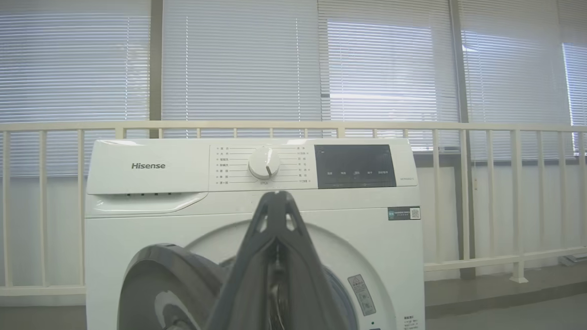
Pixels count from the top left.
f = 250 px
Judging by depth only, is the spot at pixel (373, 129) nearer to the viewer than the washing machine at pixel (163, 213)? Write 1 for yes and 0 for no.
0
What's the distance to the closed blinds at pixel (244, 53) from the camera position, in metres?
Somewhere near 1.334 metres.
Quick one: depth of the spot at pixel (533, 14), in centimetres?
About 150.6 centimetres.
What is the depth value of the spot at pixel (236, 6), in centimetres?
Its depth is about 132.0 centimetres.
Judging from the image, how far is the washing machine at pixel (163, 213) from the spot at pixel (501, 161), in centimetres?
Around 169.7 centimetres.
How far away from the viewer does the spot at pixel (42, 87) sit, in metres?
About 1.122 metres.
